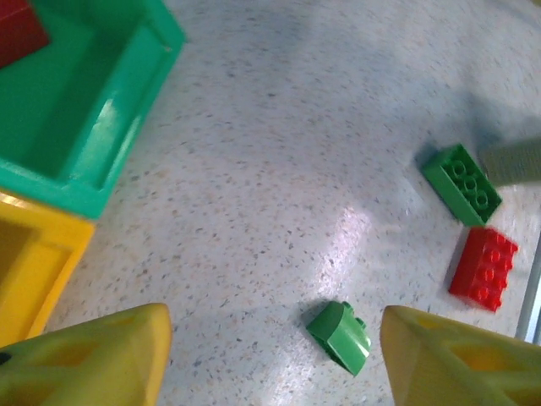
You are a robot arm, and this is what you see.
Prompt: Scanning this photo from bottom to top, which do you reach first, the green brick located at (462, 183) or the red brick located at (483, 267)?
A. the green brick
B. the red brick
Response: B. the red brick

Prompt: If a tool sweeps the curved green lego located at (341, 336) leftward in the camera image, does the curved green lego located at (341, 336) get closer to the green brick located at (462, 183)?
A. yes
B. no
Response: B. no

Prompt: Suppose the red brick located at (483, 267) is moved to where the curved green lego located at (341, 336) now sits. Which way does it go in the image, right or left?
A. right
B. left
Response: B. left

